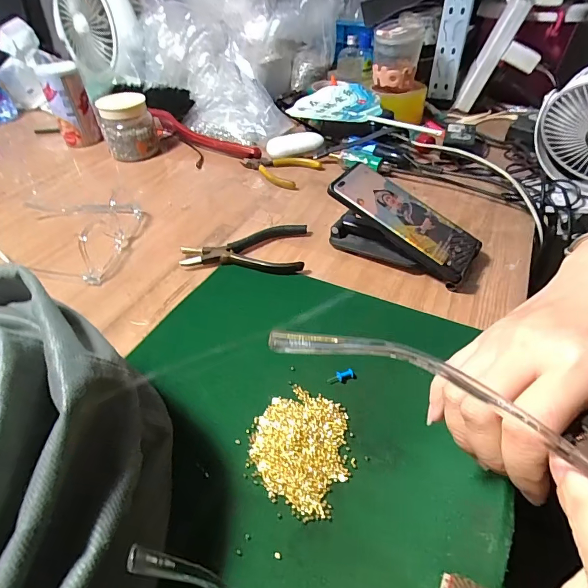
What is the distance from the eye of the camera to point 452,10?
667 mm

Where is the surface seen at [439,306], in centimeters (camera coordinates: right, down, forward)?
(14.1, 1.2, 37.0)

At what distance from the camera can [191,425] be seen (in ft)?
0.975

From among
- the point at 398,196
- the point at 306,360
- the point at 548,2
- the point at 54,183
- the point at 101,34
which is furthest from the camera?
the point at 101,34

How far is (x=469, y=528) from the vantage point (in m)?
0.235

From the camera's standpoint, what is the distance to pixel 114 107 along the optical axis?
600mm

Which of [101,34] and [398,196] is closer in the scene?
[398,196]

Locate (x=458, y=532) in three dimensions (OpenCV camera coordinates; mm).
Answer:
(101, 146, 234)

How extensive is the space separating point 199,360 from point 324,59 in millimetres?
714

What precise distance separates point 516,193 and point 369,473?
0.423 meters

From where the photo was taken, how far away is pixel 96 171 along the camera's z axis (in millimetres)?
626

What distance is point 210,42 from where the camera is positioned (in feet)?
2.310

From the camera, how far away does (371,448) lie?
273 millimetres

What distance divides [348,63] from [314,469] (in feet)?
2.658

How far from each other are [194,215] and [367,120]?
1.005 feet

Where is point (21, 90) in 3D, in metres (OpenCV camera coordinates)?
(-0.584, -0.437, 0.823)

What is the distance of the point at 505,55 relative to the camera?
65.7cm

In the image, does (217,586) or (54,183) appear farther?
(54,183)

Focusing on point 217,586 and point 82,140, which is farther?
point 82,140

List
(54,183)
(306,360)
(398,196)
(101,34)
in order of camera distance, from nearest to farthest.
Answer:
(306,360), (398,196), (54,183), (101,34)

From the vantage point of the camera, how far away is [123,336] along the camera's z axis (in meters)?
0.359

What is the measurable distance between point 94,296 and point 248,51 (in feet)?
1.912

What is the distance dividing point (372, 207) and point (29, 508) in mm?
348
